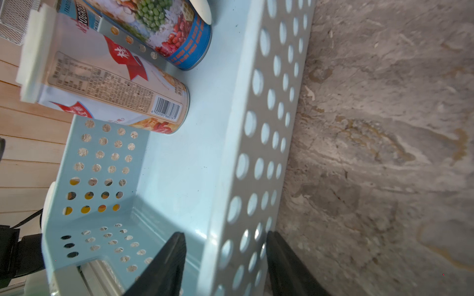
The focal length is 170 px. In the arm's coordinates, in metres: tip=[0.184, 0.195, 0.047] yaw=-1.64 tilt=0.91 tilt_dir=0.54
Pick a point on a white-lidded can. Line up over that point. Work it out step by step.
White-lidded can: pixel (79, 75)
Where the gripper would land: (229, 240)
Error right in the picture ≈ -0.084 m
Error up in the picture ≈ 0.098 m
Picture right, in the arm's axes = (cos(yaw), sin(yaw)) = (cos(-1.64), sin(-1.64)) = (-0.069, -0.998)
Picture up, in the arm's axes = (-sin(yaw), cos(yaw)) = (0.998, -0.069)
Move = error right × picture right + error up × picture up = -0.084 × (-0.069, -0.998) + 0.098 × (0.998, -0.069) = (0.104, 0.077) m
Goal = tip + move = (0.184, 0.195) + (0.104, 0.077) = (0.288, 0.272) m
Length of the move = √(0.104² + 0.077²) = 0.129 m
Lined up before the move (within 0.02 m)? 0.129 ≥ 0.02, so no
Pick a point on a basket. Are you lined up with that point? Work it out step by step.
Basket: pixel (196, 181)
Where the gripper would land: (229, 240)
Error right in the picture ≈ -0.068 m
Error up in the picture ≈ 0.033 m
Picture right, in the arm's axes = (cos(yaw), sin(yaw)) = (cos(-1.64), sin(-1.64)) = (-0.069, -0.998)
Picture up, in the arm's axes = (-sin(yaw), cos(yaw)) = (0.998, -0.069)
Move = error right × picture right + error up × picture up = -0.068 × (-0.069, -0.998) + 0.033 × (0.998, -0.069) = (0.038, 0.066) m
Goal = tip + move = (0.184, 0.195) + (0.038, 0.066) = (0.222, 0.261) m
Length of the move = √(0.038² + 0.066²) = 0.076 m
Lined up (within 0.02 m)? 0.076 ≥ 0.02, so no
